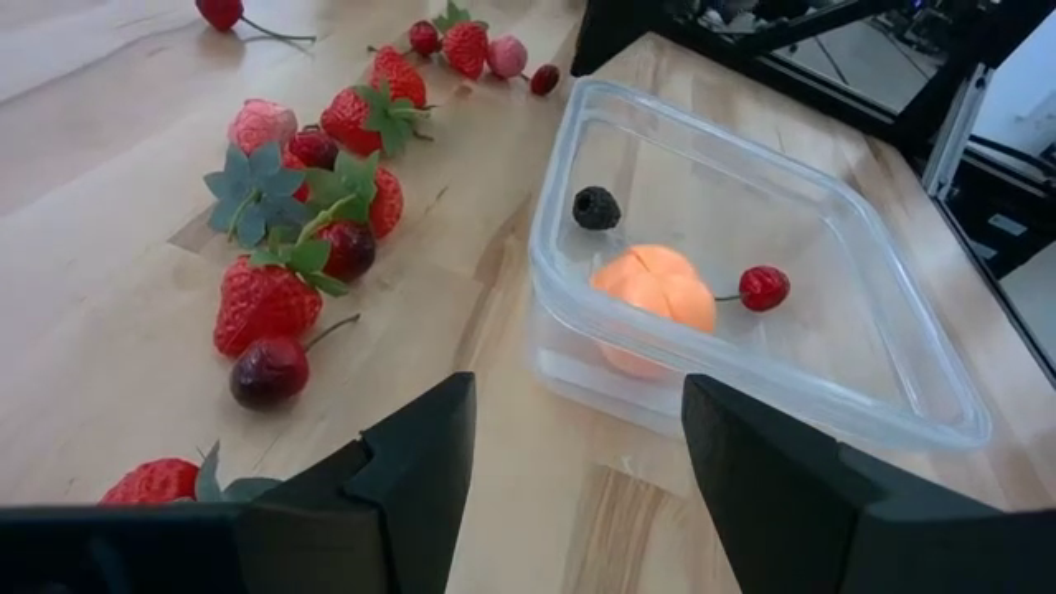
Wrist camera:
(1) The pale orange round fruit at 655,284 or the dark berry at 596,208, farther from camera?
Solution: dark berry
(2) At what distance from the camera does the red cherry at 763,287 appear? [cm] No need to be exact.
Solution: 29
